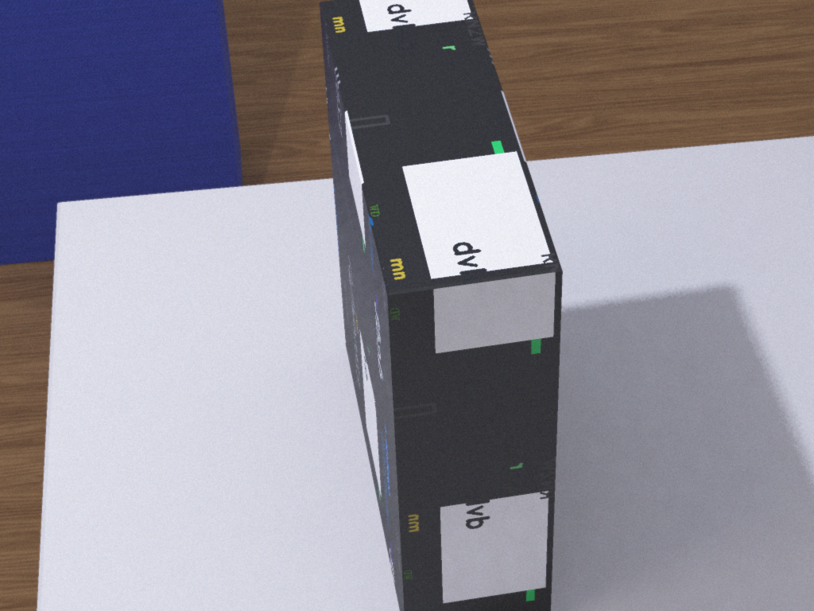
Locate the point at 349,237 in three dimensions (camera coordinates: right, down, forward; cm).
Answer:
(-2.3, -2.7, 75.3)

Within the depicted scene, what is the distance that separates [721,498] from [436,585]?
14.1cm

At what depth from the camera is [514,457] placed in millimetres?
687

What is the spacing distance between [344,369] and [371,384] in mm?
117

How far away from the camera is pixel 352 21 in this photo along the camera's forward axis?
728 mm

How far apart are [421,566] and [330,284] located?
21.4 centimetres

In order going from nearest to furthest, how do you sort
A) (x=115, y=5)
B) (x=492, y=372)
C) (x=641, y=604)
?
(x=492, y=372) < (x=641, y=604) < (x=115, y=5)

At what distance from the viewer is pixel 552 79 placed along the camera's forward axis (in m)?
2.441

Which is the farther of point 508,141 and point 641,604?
point 641,604

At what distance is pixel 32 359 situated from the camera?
211.0 centimetres

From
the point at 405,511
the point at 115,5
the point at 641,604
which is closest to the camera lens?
the point at 405,511

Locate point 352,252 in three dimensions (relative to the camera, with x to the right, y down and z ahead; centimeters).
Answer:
(-2.1, -2.1, 74.8)

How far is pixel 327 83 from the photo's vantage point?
2.471 feet

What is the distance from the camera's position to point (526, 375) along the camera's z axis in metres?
0.658

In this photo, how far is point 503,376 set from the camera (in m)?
0.657

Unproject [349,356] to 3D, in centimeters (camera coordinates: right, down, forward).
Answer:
(-2.6, 2.3, 85.5)

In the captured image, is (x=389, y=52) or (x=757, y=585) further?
(x=757, y=585)

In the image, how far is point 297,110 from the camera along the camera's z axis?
241.1 cm

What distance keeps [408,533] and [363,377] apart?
0.096m

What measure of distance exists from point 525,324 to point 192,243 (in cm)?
32.0

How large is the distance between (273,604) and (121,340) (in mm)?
171

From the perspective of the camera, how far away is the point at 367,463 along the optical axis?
0.820 meters
